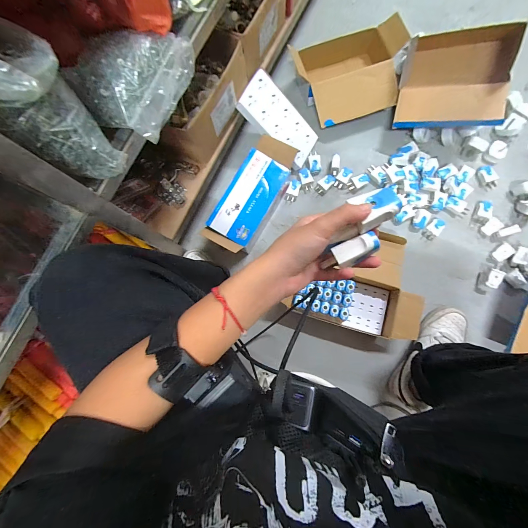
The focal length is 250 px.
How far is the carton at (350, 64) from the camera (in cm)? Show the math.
Opposite edges: (297, 73), (410, 36)
Physical size ≈ 31.0 cm
Size in the image = sqrt((410 - 297)^2 + (73 - 36)^2) = 119 px
Depth = focal length * physical size / size in the image = 250 * 31.0 / 119 = 65.1 cm
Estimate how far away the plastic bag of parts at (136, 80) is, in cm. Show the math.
Opposite edges: (62, 73), (194, 73)
Physical size ≈ 17.7 cm
Size in the image = 194 - 62 = 132 px
Depth = focal length * physical size / size in the image = 250 * 17.7 / 132 = 33.5 cm
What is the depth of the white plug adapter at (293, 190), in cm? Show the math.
Opposite edges: (297, 179), (288, 201)
Physical size ≈ 6.0 cm
Size in the image = sqrt((297 - 288)^2 + (201 - 179)^2) = 24 px
Depth = focal length * physical size / size in the image = 250 * 6.0 / 24 = 62.5 cm
